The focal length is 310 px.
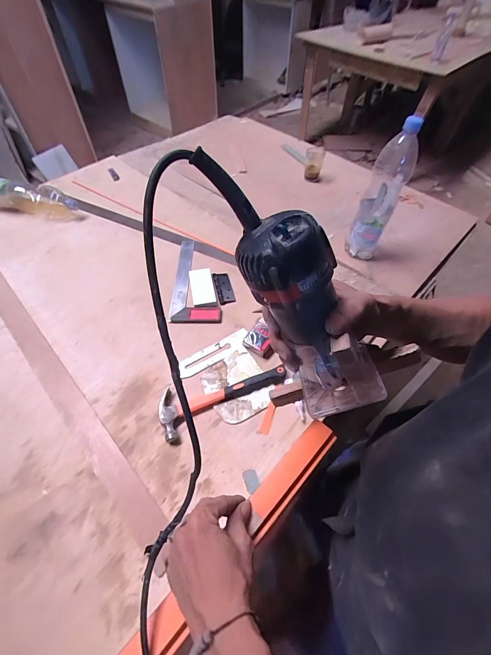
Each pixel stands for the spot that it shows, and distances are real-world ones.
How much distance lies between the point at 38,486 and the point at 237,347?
0.444m

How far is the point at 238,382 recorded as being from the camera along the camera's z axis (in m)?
0.634

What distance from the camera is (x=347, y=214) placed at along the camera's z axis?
0.975 m

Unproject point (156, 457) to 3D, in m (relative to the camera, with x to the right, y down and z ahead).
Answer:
(-0.165, 0.239, 0.564)

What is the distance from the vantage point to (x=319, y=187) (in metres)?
1.119

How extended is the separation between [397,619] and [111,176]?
1.316 meters

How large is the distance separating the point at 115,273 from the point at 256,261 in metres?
0.680

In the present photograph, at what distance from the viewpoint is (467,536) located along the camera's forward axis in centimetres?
24.9

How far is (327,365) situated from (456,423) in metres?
0.127

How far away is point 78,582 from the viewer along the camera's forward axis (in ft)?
1.512

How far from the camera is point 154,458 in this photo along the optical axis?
562mm

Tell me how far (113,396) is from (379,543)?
519 millimetres

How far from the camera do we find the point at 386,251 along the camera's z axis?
35.07 inches

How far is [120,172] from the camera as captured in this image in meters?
1.121

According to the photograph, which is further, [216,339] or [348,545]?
[216,339]

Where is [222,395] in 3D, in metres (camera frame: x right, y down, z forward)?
(-0.047, 0.137, 0.618)

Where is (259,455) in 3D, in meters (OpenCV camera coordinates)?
(0.025, 0.238, 0.570)

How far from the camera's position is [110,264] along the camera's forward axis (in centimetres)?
83.8

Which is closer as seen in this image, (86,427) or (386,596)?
(386,596)

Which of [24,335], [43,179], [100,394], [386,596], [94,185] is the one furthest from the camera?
[43,179]

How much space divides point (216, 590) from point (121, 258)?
30.45 inches

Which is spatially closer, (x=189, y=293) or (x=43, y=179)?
(x=189, y=293)

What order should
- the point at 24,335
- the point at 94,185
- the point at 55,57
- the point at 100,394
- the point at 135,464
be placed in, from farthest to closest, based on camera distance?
the point at 55,57 > the point at 94,185 > the point at 24,335 > the point at 100,394 > the point at 135,464
